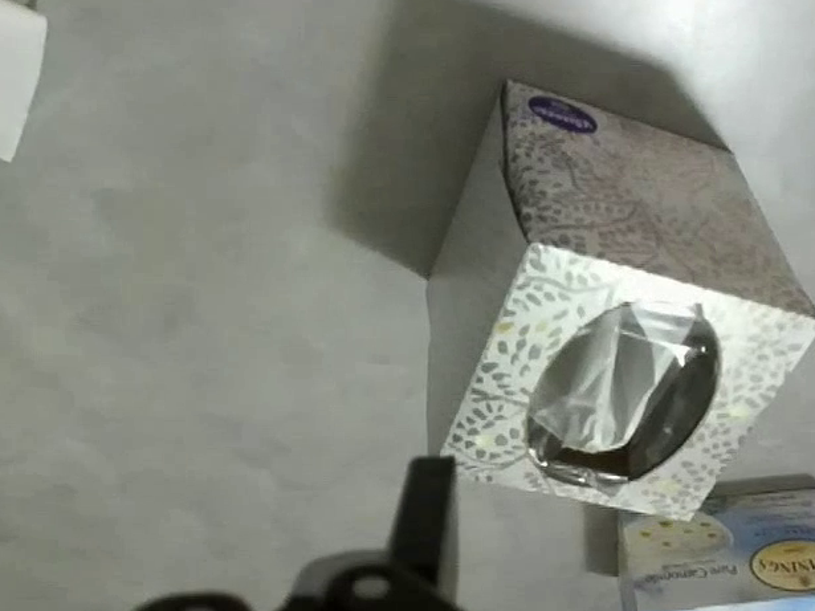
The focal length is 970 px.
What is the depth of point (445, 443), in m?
0.364
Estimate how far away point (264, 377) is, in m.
0.506
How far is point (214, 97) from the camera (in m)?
0.405
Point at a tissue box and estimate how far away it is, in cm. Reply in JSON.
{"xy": [619, 304], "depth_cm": 32.7}
